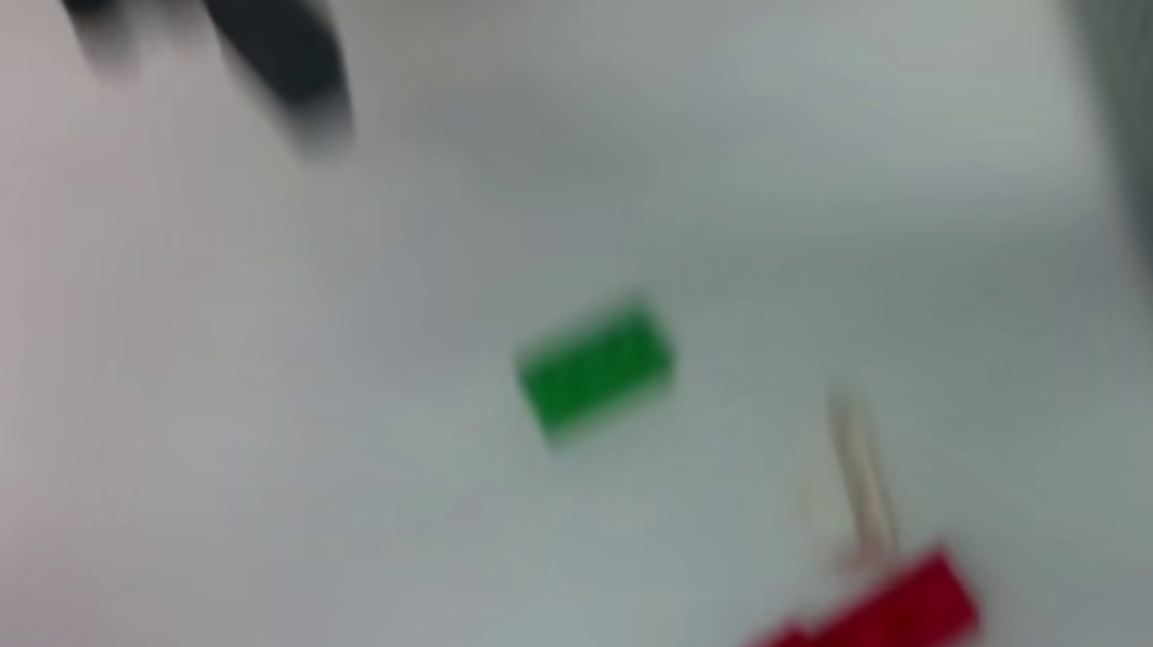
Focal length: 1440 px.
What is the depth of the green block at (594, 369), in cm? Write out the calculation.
Actual size ≈ 3.2 cm
Opposite edges: (530, 401), (661, 338)
Size in pixels = √((661 − 530)² + (401 − 338)²) = 145 px
Distance from the camera = focal length × actual size ÷ size in pixels = 1440 × 3.2 ÷ 145 = 31.8 cm
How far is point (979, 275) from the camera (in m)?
0.329
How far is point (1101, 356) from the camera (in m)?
0.320
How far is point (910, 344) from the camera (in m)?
0.322
